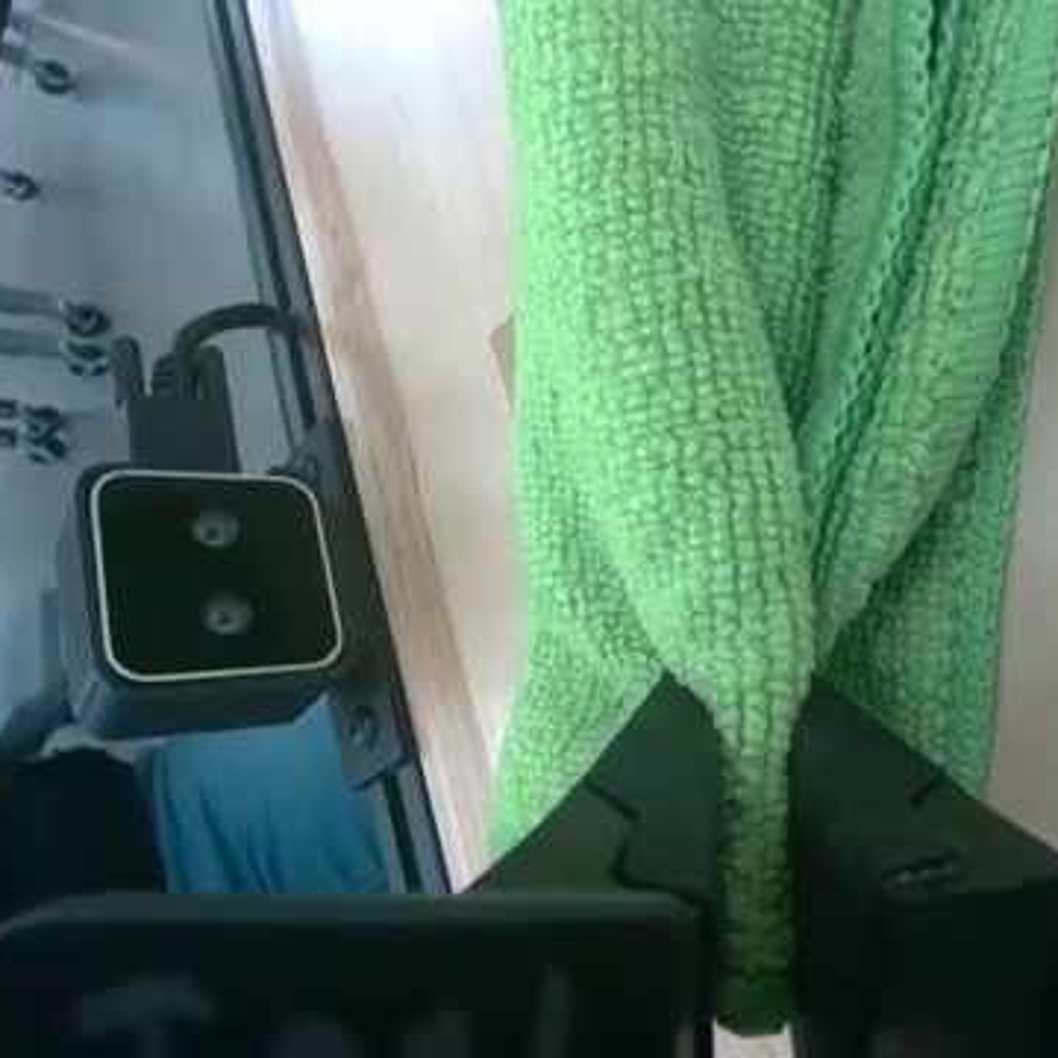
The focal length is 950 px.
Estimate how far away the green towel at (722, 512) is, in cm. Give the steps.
Physical span ≈ 6.1 cm
Opposite edges: (520, 510), (1008, 517)
Span in pixels = √((1008 − 520)² + (517 − 510)²) = 488 px
Depth = focal length × physical span / span in pixels = 950 × 6.1 / 488 = 11.9 cm
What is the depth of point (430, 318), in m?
0.23
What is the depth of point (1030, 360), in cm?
11.5
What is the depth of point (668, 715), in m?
0.09
